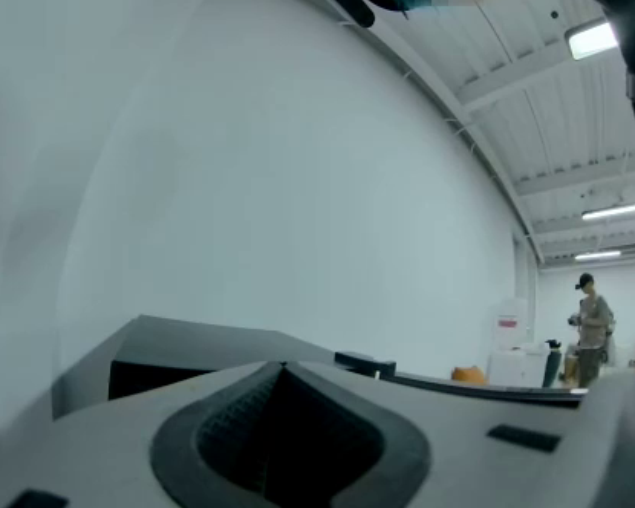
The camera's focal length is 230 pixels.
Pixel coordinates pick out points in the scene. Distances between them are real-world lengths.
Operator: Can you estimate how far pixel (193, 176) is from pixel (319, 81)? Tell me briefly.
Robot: Just about 26.7in.
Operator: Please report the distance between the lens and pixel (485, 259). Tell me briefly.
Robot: 70.8in or so.
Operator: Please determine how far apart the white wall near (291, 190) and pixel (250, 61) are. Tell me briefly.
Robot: Close to 19.2in.
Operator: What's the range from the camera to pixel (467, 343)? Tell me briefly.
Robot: About 58.3in.
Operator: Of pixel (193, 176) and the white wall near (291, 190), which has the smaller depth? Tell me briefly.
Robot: pixel (193, 176)
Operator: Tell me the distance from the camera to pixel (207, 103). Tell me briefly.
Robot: 20.8in from the camera.
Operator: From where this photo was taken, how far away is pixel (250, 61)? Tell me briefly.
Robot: 24.5in, roughly.
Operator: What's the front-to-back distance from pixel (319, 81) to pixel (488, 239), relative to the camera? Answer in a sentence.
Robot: Pixel (488, 239) is 42.5in farther back.
